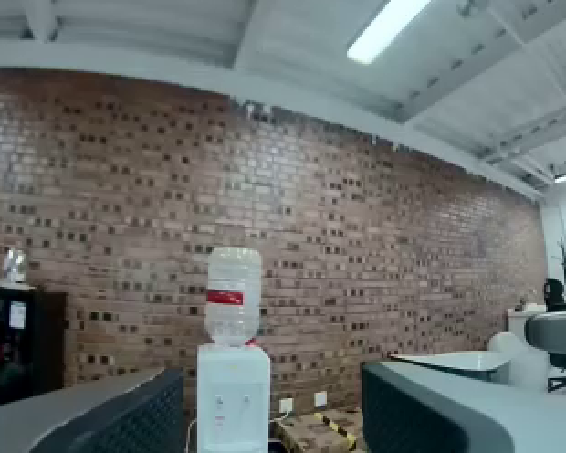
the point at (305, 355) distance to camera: 1.70 metres
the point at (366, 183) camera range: 2.18 metres
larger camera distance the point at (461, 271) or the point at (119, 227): the point at (461, 271)
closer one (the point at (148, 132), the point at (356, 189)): the point at (148, 132)
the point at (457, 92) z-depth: 2.04 metres
